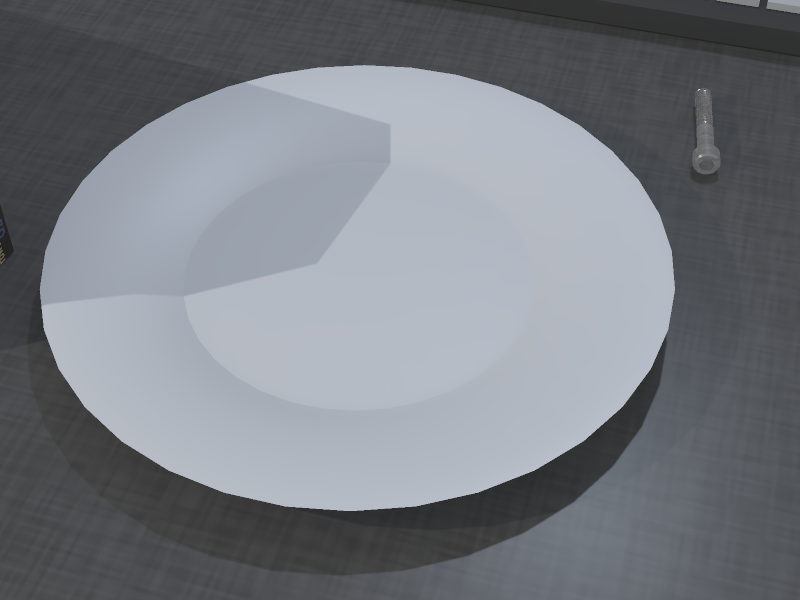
Query: From this vantage point, how far off is pixel column 123, row 238?
Result: approx. 41.2 cm
Query: distance from camera to pixel column 521, row 447?
Result: approx. 35.1 cm
Query: Say how much deeper pixel column 651, row 273 sits than pixel column 492, row 482.
Result: approx. 5.5 cm
